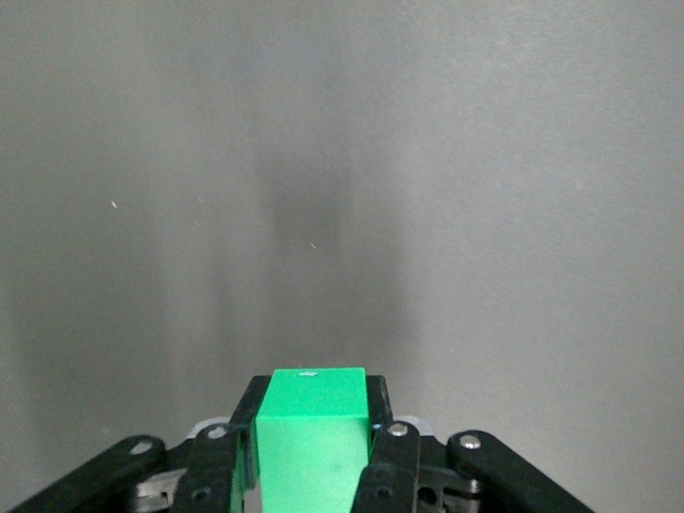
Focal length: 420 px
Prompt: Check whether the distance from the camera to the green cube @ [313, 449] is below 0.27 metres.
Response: yes

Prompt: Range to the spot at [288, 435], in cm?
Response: 12.1 centimetres

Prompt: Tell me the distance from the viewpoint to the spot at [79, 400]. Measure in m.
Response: 0.272 metres

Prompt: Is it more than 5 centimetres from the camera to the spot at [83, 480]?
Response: yes

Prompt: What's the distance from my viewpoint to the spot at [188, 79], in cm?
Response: 22.2 centimetres

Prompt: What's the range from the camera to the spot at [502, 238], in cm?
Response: 21.6 centimetres

